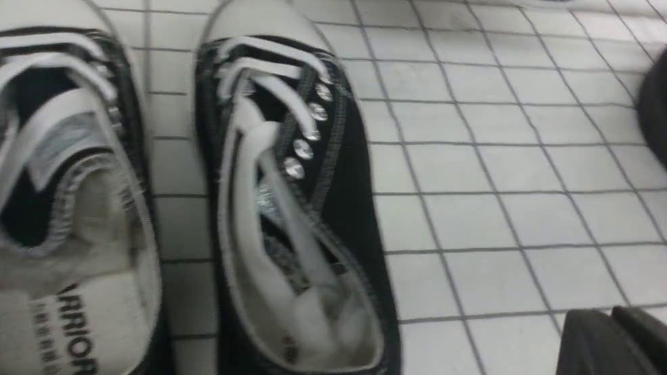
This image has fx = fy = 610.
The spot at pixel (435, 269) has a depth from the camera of 31 cm.
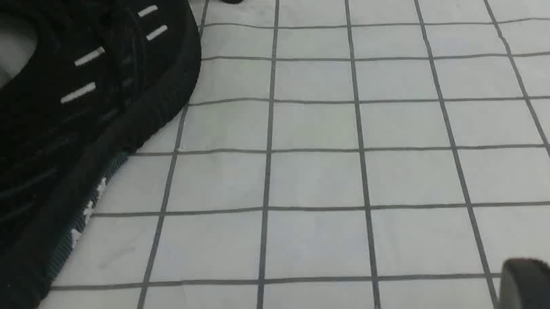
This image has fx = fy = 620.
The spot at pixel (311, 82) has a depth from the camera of 39 cm.
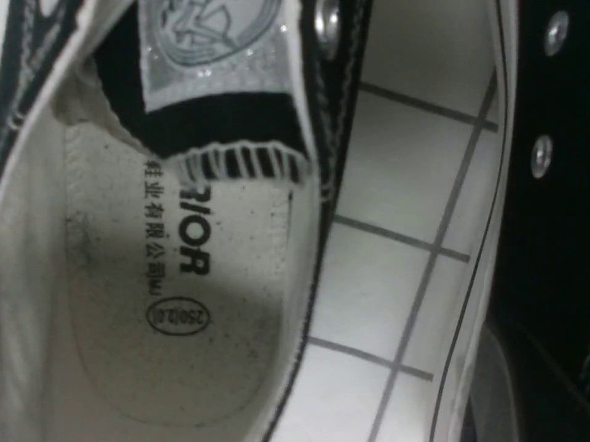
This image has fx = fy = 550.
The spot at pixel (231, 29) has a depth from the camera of 8 cm.
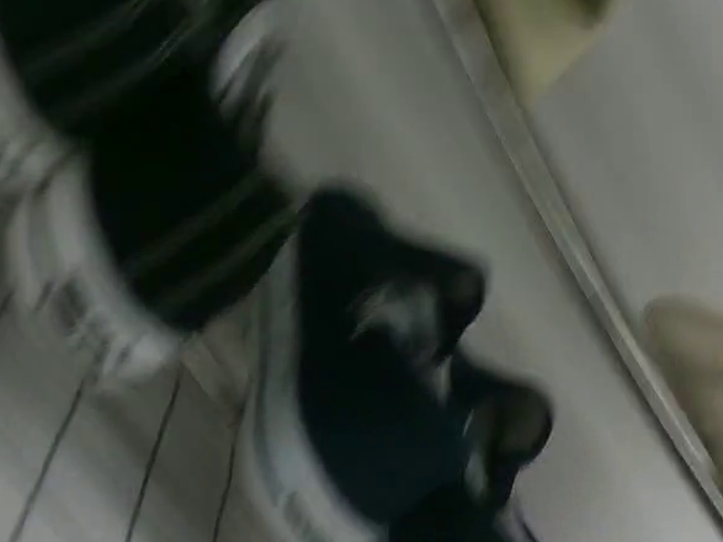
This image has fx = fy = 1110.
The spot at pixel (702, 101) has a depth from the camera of 68 cm.
